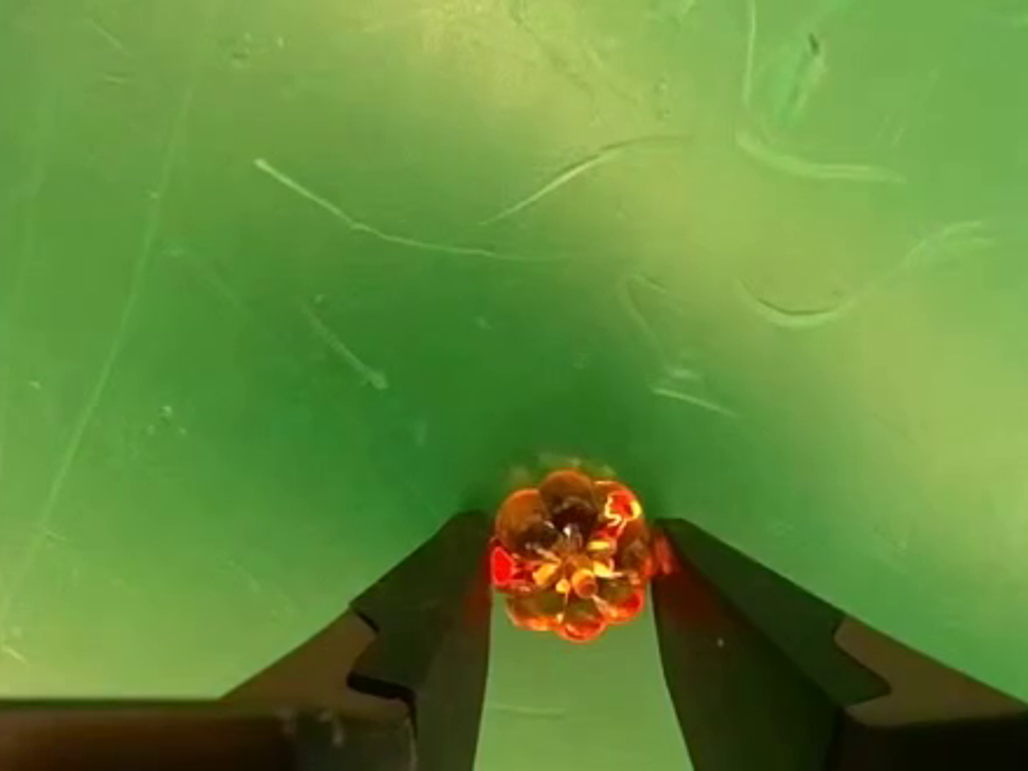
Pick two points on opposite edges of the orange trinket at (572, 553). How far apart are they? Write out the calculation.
Physical size: about 2.2 cm
Endpoints: (533, 483), (611, 624)
Size in the image = sqrt((611 - 533)^2 + (624 - 483)^2) = 161 px
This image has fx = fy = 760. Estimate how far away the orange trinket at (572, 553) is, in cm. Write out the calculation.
Distance from the camera = focal length * physical size / size in the image = 760 * 2.2 / 161 = 10.4 cm
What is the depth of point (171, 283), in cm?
8.9
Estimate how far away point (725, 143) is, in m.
0.087
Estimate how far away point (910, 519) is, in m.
0.100
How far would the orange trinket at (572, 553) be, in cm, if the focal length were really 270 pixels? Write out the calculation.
Distance from the camera = focal length * physical size / size in the image = 270 * 2.2 / 161 = 3.7 cm
